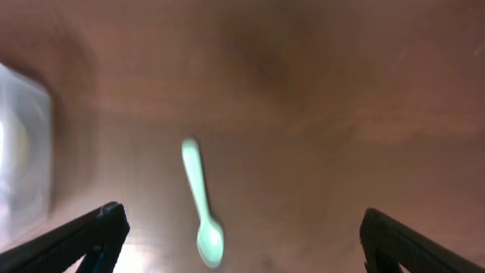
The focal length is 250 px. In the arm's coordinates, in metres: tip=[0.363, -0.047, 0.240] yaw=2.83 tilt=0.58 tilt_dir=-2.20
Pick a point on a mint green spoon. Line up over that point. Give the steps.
Mint green spoon: pixel (209, 235)
Going straight down, the gripper lands at: (204, 182)
Gap right in the image ≈ 0.008 m
Gap up in the image ≈ -0.072 m
Image right, in the arm's axes = (cos(yaw), sin(yaw)) = (cos(2.83), sin(2.83)) = (-0.952, 0.307)
Image up, in the arm's axes = (-sin(yaw), cos(yaw)) = (-0.307, -0.952)
Move = gap right × image right + gap up × image up = 0.008 × (-0.952, 0.307) + (-0.072) × (-0.307, -0.952) = (0.014, 0.071) m
Goal = tip + move = (0.363, -0.047) + (0.014, 0.071) = (0.377, 0.024) m
Distance to move = √(0.014² + 0.071²) = 0.072 m
Lined up already (within 0.02 m)? 0.072 ≥ 0.02, so no
